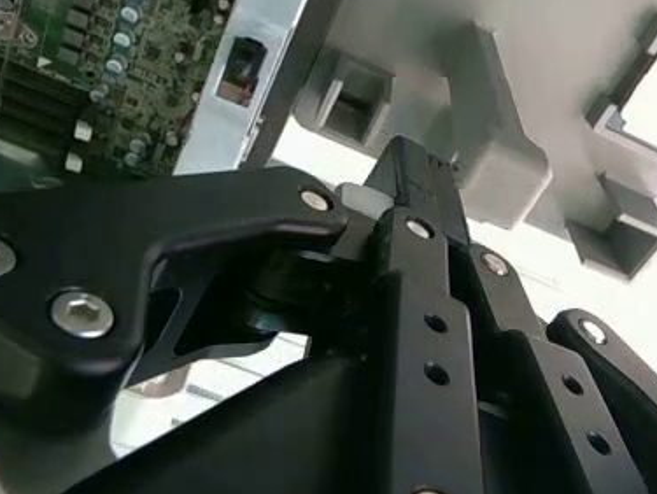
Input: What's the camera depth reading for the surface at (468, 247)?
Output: Maybe 12.7 centimetres.
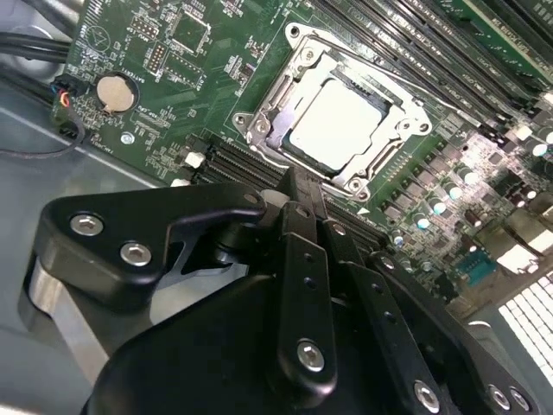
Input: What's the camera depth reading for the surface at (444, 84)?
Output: Maybe 19.2 centimetres.
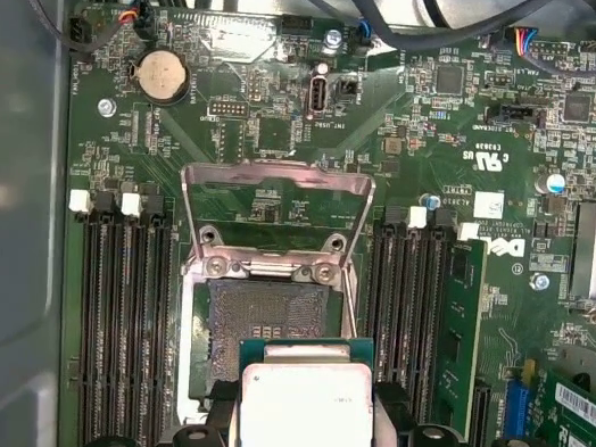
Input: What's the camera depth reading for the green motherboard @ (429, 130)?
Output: Maybe 20.1 centimetres.
